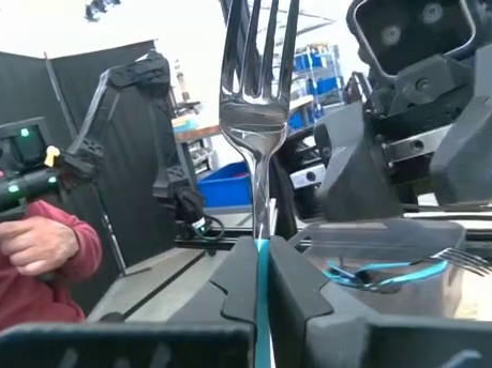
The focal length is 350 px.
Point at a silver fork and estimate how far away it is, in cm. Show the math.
Position in the image: (253, 107)
Edges: (219, 114), (286, 120)
Apparent span = √((286 - 219)² + (120 - 114)²) = 67 px
Actual span ≈ 2.2 cm
Distance = focal length · actual span / apparent span = 350 · 2.2 / 67 = 11.5 cm
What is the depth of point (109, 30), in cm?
323.4
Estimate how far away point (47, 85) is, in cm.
202.1
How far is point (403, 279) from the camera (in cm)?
36.3
